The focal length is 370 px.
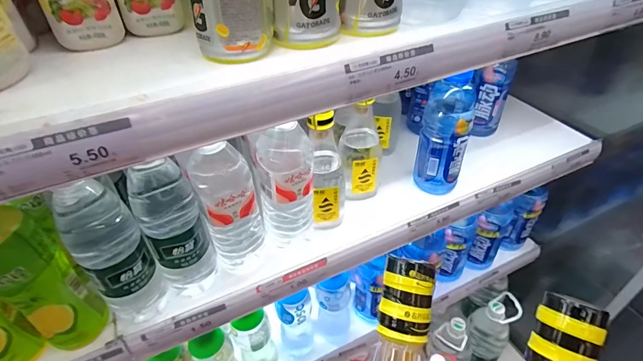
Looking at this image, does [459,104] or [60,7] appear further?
[459,104]

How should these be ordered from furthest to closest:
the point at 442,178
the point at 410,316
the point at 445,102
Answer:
the point at 442,178 → the point at 445,102 → the point at 410,316

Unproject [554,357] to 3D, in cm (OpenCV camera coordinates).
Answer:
(13.2, 10.1, 20.7)

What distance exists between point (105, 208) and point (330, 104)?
0.260 m

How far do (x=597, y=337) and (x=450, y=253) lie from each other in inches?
22.66

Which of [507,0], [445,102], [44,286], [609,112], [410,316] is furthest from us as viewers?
[609,112]

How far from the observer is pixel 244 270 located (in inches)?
19.78

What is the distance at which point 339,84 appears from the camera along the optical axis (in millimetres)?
335

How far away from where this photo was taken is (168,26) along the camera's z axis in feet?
1.280

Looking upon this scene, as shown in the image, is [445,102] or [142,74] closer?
[142,74]

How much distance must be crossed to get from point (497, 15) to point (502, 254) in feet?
2.005

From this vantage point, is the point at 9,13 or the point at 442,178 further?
the point at 442,178

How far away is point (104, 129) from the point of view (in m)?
0.267

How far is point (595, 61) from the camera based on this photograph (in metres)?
0.827

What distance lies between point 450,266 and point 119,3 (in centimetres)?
73.8

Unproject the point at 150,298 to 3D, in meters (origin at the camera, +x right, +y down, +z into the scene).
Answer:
(-0.210, 0.146, 0.447)

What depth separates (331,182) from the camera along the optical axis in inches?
22.18

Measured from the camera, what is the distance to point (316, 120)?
1.450 ft

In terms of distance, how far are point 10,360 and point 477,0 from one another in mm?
643

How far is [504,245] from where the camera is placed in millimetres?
892

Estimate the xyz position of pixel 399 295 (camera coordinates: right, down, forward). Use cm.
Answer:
(5.1, 7.5, 23.6)

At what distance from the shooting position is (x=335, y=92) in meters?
0.338

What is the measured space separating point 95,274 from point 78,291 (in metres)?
0.053
